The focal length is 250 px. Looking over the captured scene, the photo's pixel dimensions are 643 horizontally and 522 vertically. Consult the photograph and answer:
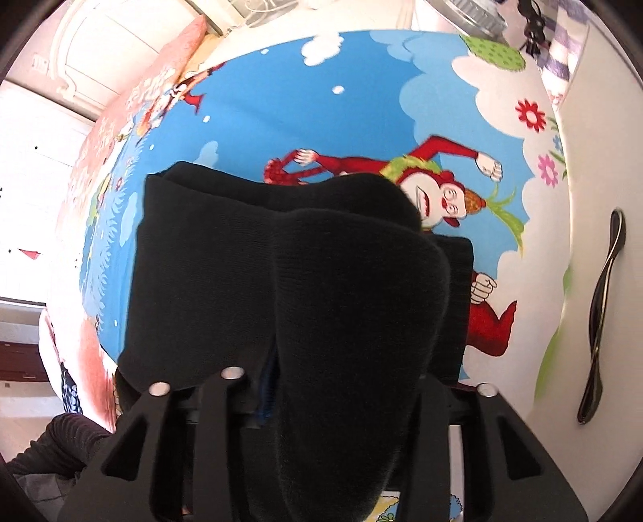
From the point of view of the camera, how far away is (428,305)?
0.081 meters

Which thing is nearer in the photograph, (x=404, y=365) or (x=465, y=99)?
(x=404, y=365)

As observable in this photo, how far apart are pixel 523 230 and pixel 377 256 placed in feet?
0.481

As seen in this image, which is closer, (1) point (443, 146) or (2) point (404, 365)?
(2) point (404, 365)

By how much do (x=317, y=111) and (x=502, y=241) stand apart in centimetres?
20.5

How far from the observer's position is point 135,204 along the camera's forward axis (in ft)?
1.104

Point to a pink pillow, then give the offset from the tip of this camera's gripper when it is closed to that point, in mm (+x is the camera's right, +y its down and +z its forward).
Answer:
[153,88], offset (-489, -545, 321)

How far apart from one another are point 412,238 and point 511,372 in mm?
147

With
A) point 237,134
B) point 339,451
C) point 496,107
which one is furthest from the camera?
point 237,134

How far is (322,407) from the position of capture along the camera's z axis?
0.231 ft

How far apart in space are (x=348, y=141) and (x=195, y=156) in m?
0.214

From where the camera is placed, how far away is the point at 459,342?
132 millimetres

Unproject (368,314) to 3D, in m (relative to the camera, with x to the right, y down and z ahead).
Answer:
(0.015, 0.016, 0.077)

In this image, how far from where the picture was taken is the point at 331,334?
7.8 centimetres

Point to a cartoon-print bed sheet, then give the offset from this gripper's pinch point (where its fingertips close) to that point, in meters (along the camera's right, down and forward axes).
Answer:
(281, 100), offset (-0.047, -0.223, 0.106)

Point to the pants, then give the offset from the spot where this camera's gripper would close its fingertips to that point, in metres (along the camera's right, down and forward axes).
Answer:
(306, 289), offset (-0.006, -0.028, -0.046)

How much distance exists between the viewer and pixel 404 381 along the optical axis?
0.235 ft

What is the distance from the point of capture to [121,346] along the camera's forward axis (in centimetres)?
31.2

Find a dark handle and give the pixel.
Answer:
[600, 312]

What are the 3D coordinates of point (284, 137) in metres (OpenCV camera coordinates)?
(-0.038, -0.128, 0.224)

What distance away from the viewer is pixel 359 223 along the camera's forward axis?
0.085 metres
